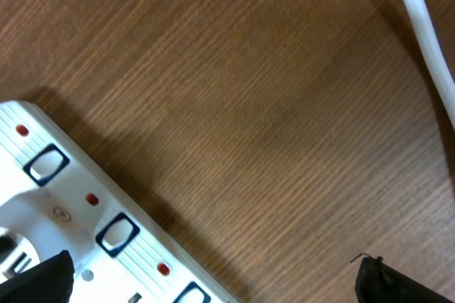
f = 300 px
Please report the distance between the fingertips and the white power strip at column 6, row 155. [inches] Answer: 5.3
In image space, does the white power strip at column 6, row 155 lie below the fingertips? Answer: no
